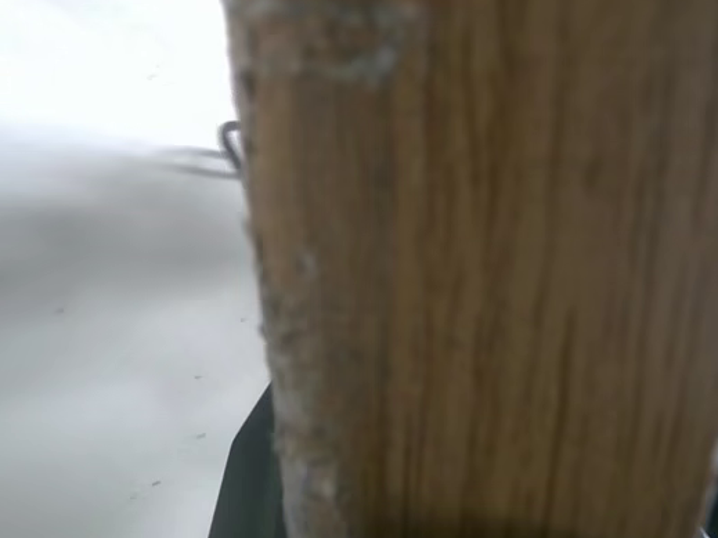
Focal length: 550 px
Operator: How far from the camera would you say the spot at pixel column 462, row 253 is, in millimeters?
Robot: 45 mm, roughly.
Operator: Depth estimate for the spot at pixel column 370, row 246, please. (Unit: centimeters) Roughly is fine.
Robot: I'd estimate 5 cm.
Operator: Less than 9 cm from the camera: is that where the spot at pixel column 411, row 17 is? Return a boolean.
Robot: True
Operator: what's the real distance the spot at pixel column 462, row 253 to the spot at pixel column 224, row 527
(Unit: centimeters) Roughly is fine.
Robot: ~4 cm
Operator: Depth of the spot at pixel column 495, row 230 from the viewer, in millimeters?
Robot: It's 44 mm away.
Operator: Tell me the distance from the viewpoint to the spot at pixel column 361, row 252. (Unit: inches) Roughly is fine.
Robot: Maybe 2 in.
